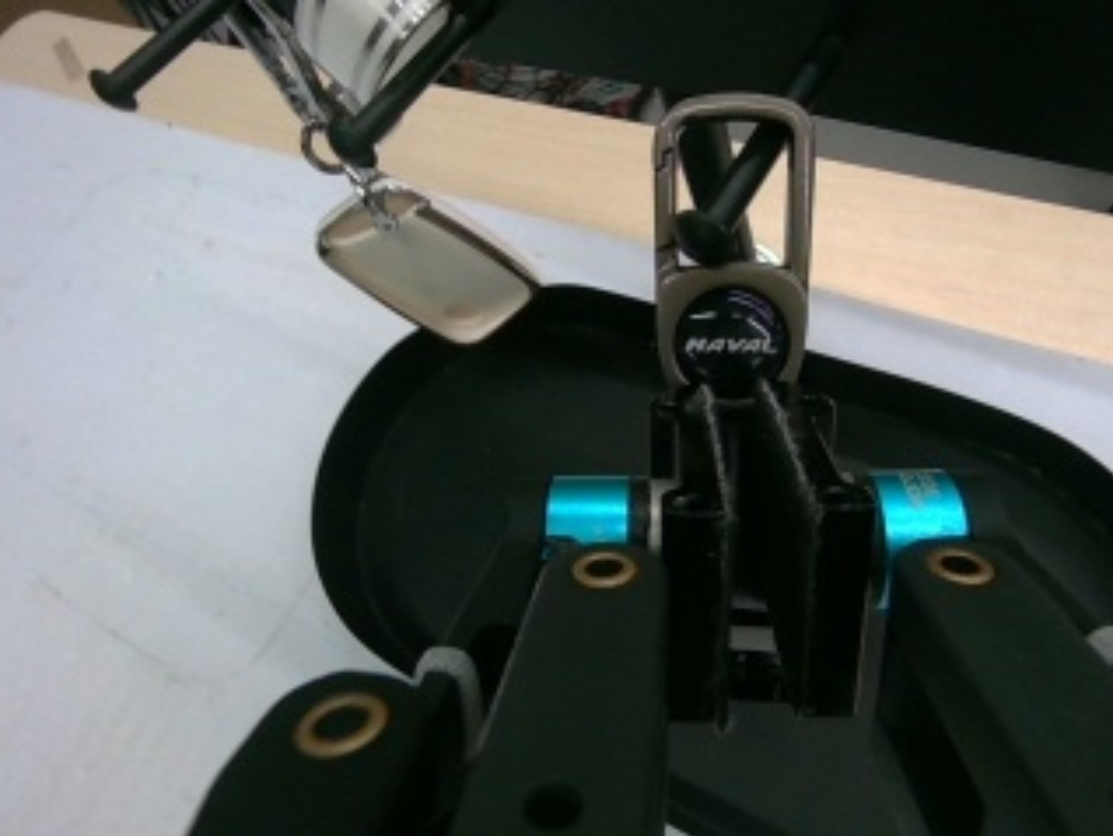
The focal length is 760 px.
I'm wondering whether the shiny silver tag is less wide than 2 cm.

no

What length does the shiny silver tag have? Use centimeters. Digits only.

6.4

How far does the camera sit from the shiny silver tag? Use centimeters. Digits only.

23.5

